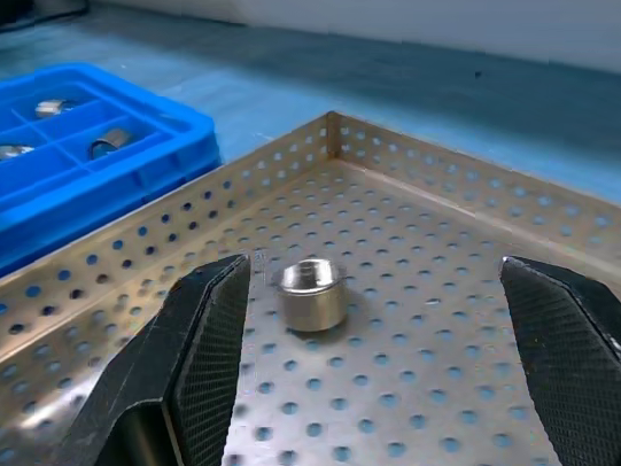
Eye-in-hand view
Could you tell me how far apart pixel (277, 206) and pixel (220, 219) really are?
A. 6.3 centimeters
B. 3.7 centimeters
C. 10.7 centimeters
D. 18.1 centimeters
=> B
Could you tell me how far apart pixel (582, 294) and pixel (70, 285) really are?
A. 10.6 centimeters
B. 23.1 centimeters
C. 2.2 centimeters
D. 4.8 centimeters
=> B
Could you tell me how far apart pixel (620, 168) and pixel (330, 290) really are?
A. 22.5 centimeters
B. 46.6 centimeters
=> A
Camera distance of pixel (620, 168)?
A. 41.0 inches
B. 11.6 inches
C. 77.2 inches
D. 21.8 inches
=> B
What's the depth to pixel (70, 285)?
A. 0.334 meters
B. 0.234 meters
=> B
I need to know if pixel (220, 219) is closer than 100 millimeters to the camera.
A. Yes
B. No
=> B
